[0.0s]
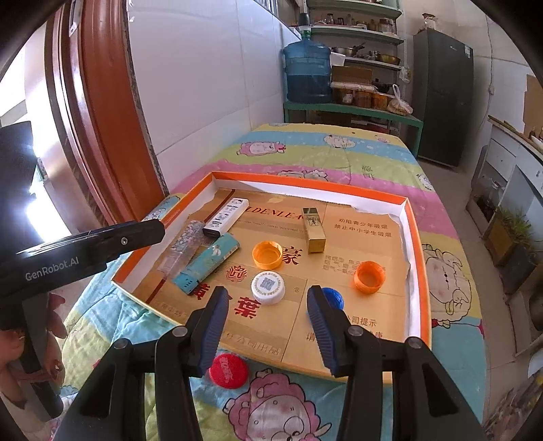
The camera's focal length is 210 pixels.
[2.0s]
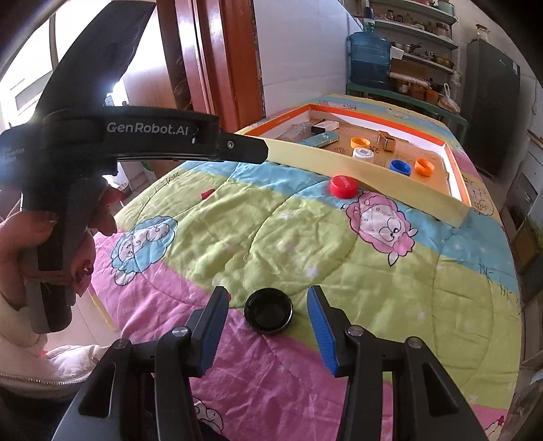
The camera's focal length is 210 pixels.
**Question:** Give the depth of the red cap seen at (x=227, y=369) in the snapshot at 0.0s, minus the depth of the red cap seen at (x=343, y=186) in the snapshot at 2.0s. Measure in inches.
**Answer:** -2.7 in

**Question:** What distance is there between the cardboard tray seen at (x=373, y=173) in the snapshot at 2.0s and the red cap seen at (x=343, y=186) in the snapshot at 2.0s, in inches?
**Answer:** 1.5 in

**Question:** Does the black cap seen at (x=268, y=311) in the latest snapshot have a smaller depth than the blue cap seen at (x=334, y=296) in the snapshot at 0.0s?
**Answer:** Yes

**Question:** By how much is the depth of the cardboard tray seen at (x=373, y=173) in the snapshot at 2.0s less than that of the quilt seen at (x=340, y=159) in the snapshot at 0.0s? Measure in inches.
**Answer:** 8.1 in

